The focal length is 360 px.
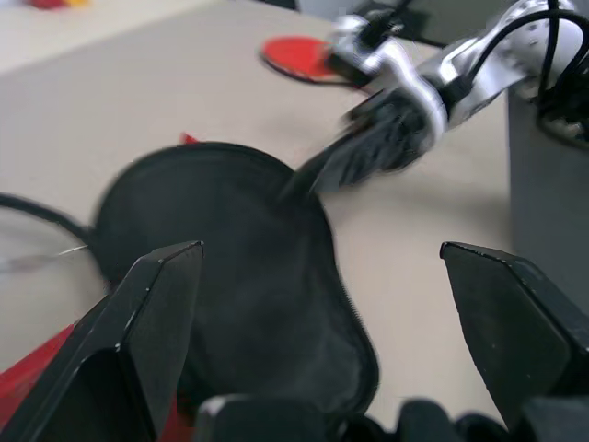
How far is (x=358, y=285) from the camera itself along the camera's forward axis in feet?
0.862

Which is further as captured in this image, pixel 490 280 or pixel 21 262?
pixel 21 262

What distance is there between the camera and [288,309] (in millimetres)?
231

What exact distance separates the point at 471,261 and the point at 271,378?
14.7cm

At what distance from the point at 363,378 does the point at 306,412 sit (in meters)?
0.175

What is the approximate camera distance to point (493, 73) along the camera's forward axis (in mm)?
277

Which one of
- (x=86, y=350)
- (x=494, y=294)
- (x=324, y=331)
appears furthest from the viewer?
(x=324, y=331)

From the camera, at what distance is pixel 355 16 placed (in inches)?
11.34

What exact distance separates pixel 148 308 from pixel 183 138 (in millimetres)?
322

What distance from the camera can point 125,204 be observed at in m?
0.274

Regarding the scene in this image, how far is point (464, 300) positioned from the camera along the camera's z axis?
0.092 metres

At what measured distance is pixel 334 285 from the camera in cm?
24.9

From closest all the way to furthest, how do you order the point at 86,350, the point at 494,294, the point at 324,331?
the point at 86,350
the point at 494,294
the point at 324,331

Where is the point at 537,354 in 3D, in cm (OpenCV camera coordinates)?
(4.4, 2.4, 6.5)

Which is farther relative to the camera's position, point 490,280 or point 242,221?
point 242,221

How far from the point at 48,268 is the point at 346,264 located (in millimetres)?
204

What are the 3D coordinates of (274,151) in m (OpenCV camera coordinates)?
(-0.020, -0.071, 0.359)

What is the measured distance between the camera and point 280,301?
234 mm

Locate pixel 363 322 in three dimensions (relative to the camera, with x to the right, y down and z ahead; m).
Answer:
(0.046, 0.066, 0.243)

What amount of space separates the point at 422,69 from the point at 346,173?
0.326 ft

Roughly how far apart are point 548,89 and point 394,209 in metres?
0.148

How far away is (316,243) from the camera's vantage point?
27.1cm
